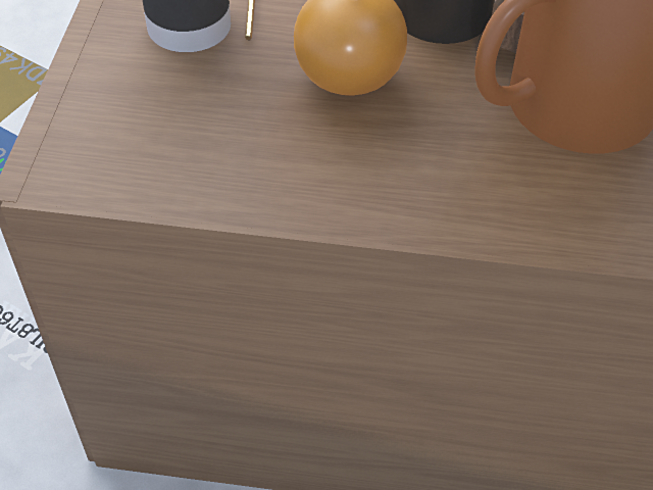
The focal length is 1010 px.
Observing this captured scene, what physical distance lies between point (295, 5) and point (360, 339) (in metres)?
0.205

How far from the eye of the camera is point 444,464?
0.656m

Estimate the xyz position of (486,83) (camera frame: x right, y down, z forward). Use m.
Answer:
(0.078, -0.079, 0.498)

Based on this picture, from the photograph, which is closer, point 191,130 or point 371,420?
point 191,130

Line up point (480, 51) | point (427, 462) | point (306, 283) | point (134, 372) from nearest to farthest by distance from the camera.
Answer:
point (480, 51) → point (306, 283) → point (134, 372) → point (427, 462)

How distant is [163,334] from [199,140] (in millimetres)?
117

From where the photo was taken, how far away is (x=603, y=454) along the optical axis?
0.618 m

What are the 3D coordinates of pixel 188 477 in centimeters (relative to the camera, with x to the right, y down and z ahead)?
(-9.9, 16.6, 72.3)

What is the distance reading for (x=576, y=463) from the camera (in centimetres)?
63.1

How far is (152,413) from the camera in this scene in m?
0.656

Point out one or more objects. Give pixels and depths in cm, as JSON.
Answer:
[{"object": "mug", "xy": [575, 70], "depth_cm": 49.5}]

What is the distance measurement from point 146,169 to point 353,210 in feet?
0.359

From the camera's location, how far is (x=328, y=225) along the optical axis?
500mm

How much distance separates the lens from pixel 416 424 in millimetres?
619

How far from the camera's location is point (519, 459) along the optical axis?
25.08 inches

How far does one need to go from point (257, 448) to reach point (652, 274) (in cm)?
30.2

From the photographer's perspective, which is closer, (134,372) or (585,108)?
(585,108)

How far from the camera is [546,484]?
0.658m
